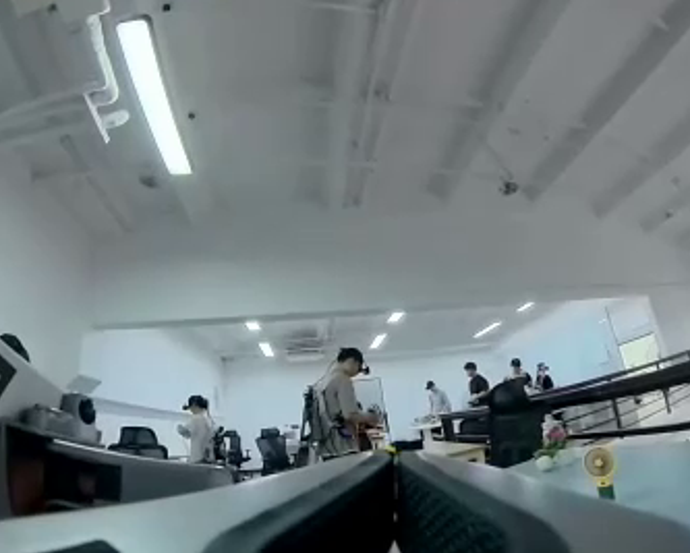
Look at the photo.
Between pixel x=415, y=235 and pixel x=413, y=48, the one that lies farther from the camera is pixel x=415, y=235.
Between pixel x=674, y=201 and pixel x=624, y=96, the one that lies farther from the camera is pixel x=674, y=201.
Between pixel x=577, y=73 and pixel x=523, y=135, the one that lies farther from the camera is pixel x=523, y=135.
The estimated distance from pixel x=523, y=135 to pixel x=413, y=48 is 1.62 m.
Looking through the camera, pixel x=639, y=172 is about 3.02 m away.
Pixel x=674, y=201 lies at a distance from pixel x=624, y=96 of about 2.61 m.
Going straight from pixel x=577, y=73 to pixel x=415, y=235 covers 2.34 m.
